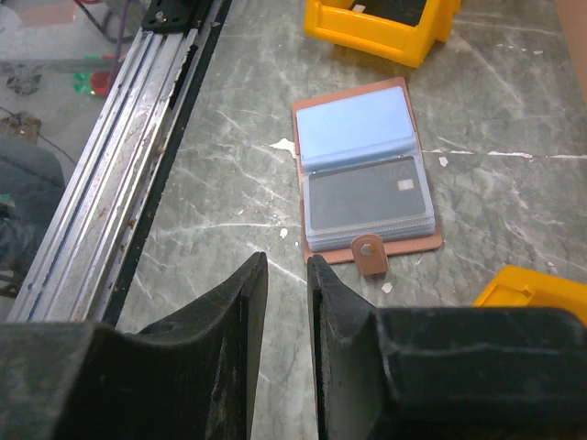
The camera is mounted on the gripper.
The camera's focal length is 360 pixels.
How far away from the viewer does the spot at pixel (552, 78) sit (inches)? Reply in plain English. The distance between the lens and the spot at pixel (552, 78) is 11.4 inches.
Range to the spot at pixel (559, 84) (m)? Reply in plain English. The spot at pixel (559, 84) sits 0.287 meters from the camera.
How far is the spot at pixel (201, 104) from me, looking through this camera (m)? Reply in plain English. The spot at pixel (201, 104) has a depth from the camera of 0.383 meters.
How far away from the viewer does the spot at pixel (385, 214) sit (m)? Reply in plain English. Along the camera's viewing axis, the spot at pixel (385, 214) is 0.266 meters out.
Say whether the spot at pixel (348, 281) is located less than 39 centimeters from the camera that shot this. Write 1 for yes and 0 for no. 1
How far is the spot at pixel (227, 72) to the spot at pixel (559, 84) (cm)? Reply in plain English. The distance of the spot at pixel (227, 72) from the spot at pixel (559, 84) is about 31.1 centimeters.
